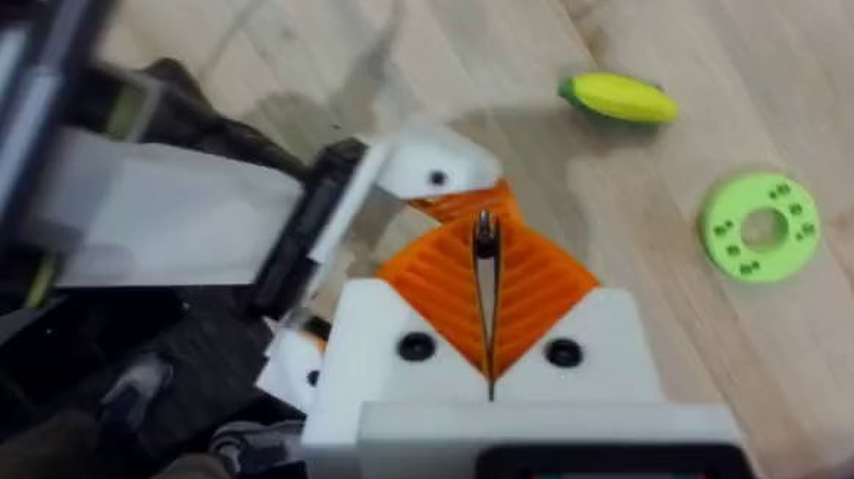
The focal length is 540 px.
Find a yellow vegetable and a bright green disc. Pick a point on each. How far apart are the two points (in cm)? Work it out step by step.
Yellow vegetable: pixel (621, 97), depth ≈ 40.7 cm
Bright green disc: pixel (760, 227), depth ≈ 44.6 cm
Offset in the image plane ≈ 16.1 cm
Depth offset = 44.6 - 40.7 = 3.9 cm
Distance = √(offset in the image plane² + depth offset²) = √(16.1² + 3.9²) = 16.6 cm
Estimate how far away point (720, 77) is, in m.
0.43
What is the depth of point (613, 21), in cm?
42.7
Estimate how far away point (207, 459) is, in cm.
132.7
